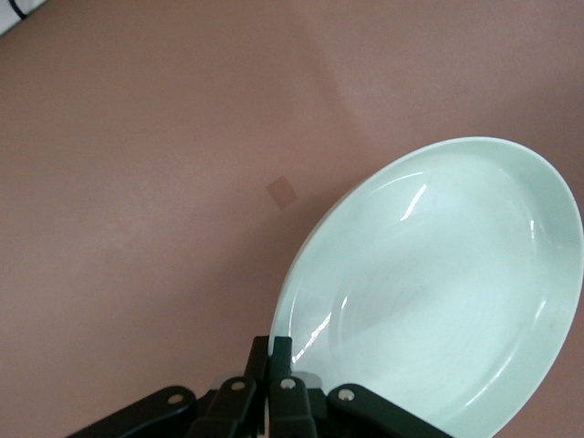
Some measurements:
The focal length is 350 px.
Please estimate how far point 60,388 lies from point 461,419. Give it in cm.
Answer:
approx. 52.9 cm
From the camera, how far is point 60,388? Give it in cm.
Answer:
approx. 49.2 cm
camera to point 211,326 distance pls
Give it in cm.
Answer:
approx. 42.7 cm
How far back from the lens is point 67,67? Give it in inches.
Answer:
approx. 14.7 in
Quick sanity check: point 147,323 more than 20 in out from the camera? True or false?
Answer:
false
